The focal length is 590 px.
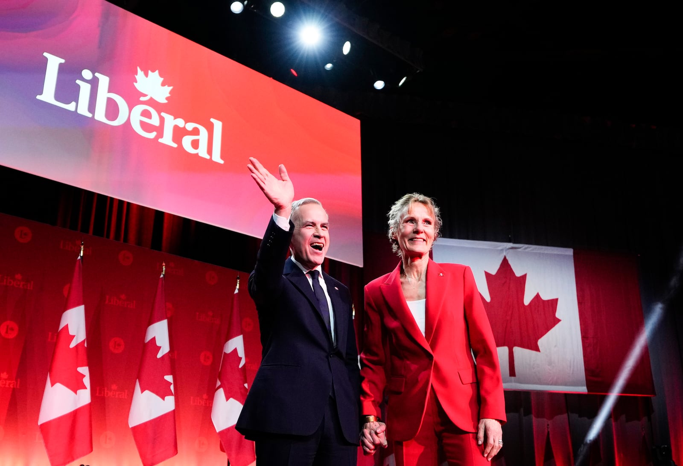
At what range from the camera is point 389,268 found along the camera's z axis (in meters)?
5.21

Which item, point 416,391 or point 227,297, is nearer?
point 416,391

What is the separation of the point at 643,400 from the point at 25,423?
5317 millimetres

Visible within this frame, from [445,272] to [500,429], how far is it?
573 mm

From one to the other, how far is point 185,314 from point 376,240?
179 cm

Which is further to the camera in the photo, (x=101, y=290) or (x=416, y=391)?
(x=101, y=290)

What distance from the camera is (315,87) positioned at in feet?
18.5

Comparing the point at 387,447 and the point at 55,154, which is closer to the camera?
the point at 55,154

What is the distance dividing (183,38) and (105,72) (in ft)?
1.99

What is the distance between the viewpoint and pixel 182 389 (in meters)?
4.36

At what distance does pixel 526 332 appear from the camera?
17.3 ft

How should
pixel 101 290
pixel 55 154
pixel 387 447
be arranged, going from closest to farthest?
1. pixel 55 154
2. pixel 101 290
3. pixel 387 447

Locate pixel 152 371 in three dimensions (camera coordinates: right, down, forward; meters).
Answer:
(-1.25, 0.92, 3.88)

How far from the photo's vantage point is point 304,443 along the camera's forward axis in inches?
68.5

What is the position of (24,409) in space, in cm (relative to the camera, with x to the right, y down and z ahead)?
(-198, 111, 368)

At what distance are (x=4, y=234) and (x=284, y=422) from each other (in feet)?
9.97

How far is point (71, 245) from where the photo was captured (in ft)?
13.5

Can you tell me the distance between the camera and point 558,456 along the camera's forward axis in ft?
17.7

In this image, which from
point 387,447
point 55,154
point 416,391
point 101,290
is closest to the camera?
point 416,391

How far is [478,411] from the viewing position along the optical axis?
1.97 m

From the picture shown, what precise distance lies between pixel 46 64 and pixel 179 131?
0.73 metres

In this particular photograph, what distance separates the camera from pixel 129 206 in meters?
4.23

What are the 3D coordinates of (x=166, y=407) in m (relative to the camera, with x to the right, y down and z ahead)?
(-1.15, 1.15, 3.86)
